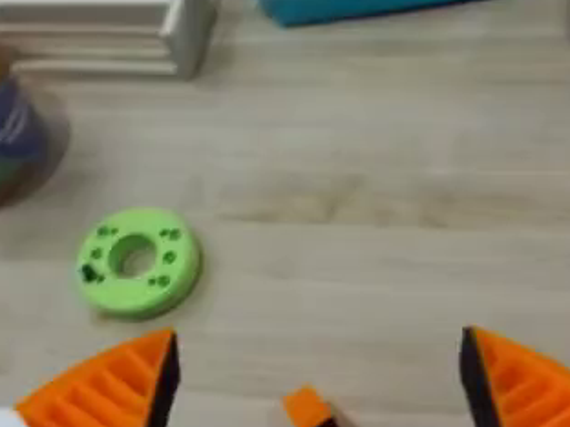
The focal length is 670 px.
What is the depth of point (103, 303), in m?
0.472
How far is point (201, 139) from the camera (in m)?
0.544
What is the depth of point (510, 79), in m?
0.519
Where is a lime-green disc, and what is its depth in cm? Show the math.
Pixel: (137, 269)
Edges: (77, 263), (200, 263)
Size in the image = 200 − 77 = 123 px
Physical size ≈ 9.1 cm
Depth = focal length × physical size / size in the image = 670 × 9.1 / 123 = 49.6 cm
